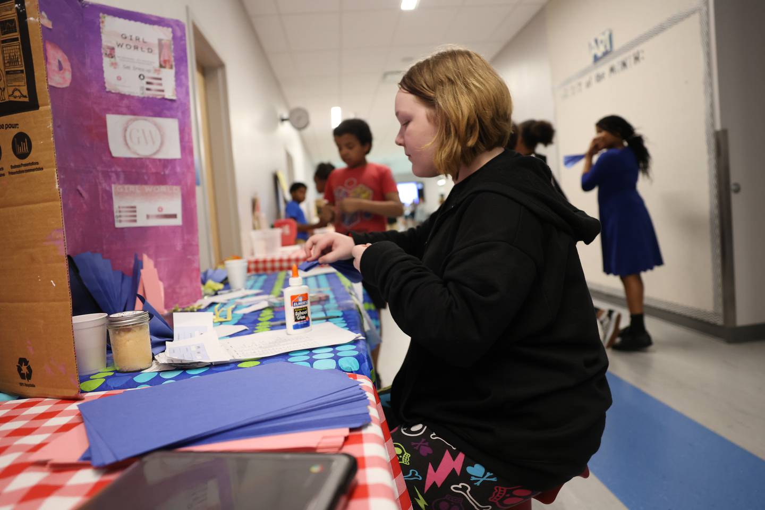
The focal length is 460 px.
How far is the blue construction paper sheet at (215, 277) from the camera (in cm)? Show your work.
Edges: (200, 276), (227, 275)
Actual span ~ 11.0 cm
Apparent span = sqrt((227 - 200)**2 + (276 - 275)**2) = 27 px
Distance = focal length * actual span / apparent span = 460 * 11.0 / 27 = 187.4 cm
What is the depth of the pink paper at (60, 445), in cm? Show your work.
Edges: (31, 460), (85, 428)
Actual span ~ 7.2 cm
Apparent span = sqrt((85 - 31)**2 + (460 - 428)**2) = 63 px
Distance = focal length * actual span / apparent span = 460 * 7.2 / 63 = 52.6 cm
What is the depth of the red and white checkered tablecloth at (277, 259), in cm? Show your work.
Edges: (247, 263), (305, 255)
Actual span ~ 30.5 cm
Apparent span = sqrt((305 - 247)**2 + (263 - 255)**2) = 59 px
Distance = focal length * actual span / apparent span = 460 * 30.5 / 59 = 237.8 cm
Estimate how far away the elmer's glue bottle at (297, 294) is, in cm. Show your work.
Edges: (294, 264), (299, 332)
Actual span ~ 14.9 cm
Apparent span = sqrt((299 - 294)**2 + (332 - 264)**2) = 68 px
Distance = focal length * actual span / apparent span = 460 * 14.9 / 68 = 100.8 cm
